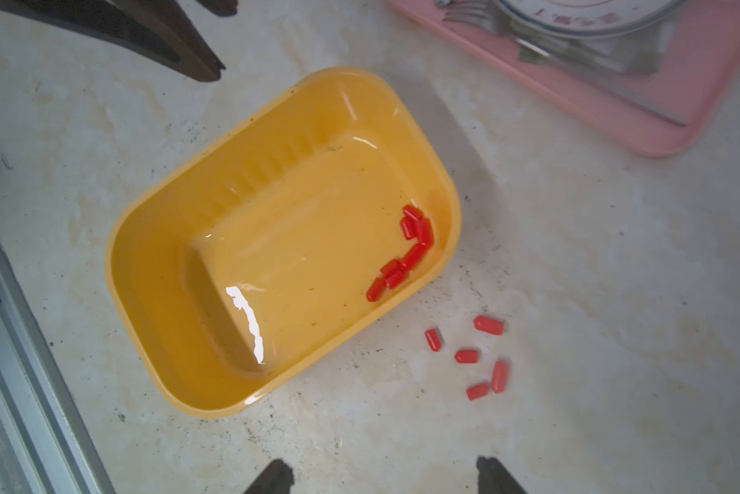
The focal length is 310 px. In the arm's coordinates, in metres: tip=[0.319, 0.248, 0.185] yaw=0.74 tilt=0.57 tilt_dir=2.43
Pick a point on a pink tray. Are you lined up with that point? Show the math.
Pink tray: at (720, 26)
Spot straight below the gripper: (402, 368)
Error right in the image ≈ 0.268 m
Error up in the image ≈ 0.271 m
Image right, in the arm's axes = (cos(yaw), sin(yaw)) = (cos(0.74), sin(0.74)) = (0.738, 0.674)
Image up, in the arm's axes = (-sin(yaw), cos(yaw)) = (-0.674, 0.738)
Move = error right * image right + error up * image up = 0.268 * (0.738, 0.674) + 0.271 * (-0.674, 0.738) = (0.015, 0.381) m
Target = tip + move = (0.319, 0.248) + (0.015, 0.381) = (0.334, 0.629) m
Length of the move = sqrt(0.015^2 + 0.381^2) = 0.381 m
Lined up (within 0.02 m)? 0.381 >= 0.02, so no
